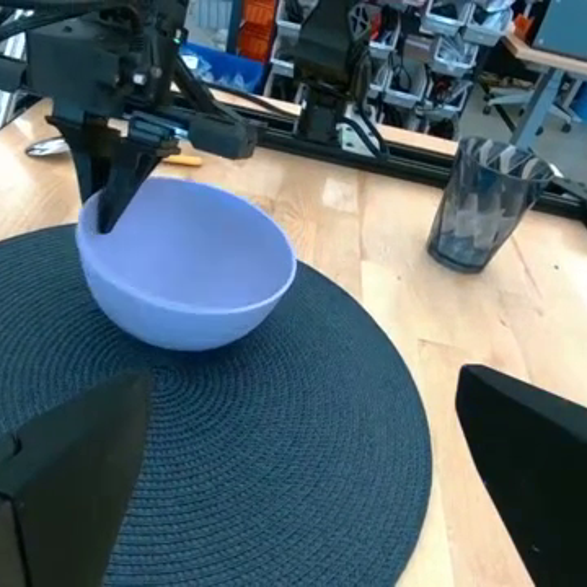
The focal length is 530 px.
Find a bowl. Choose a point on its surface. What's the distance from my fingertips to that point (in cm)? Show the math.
Where the fingertips would meet: at (301, 387), depth ≈ 10.9 cm
Bowl: at (191, 263), depth ≈ 42.3 cm
Ahead = object depth − fingertip depth = 42.3 − 10.9 = 31.4 cm
Right of the fingertips ≈ -5.7 cm
Down from the fingertips ≈ -4.6 cm
Total distance = √(ahead² + right² + down²) = √(31.4² + (-5.7)² + (-4.6)²) = 32.2 cm
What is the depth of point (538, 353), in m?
0.459
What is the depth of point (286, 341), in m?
0.407
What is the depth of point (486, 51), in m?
1.976
